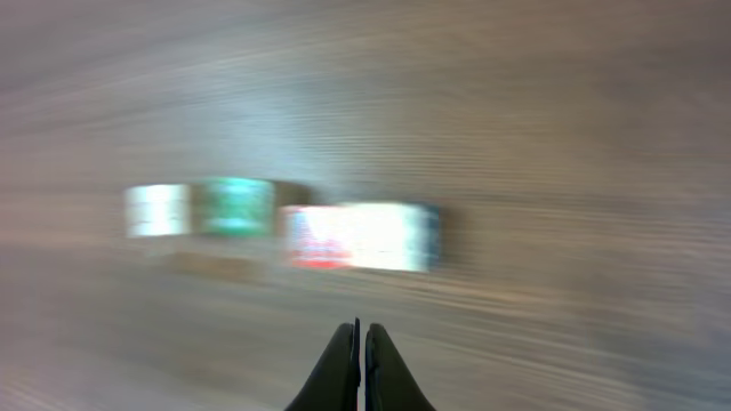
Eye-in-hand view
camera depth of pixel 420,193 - 7 in
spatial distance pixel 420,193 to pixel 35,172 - 13 in
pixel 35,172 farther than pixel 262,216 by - 4 in
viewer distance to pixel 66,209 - 12 in
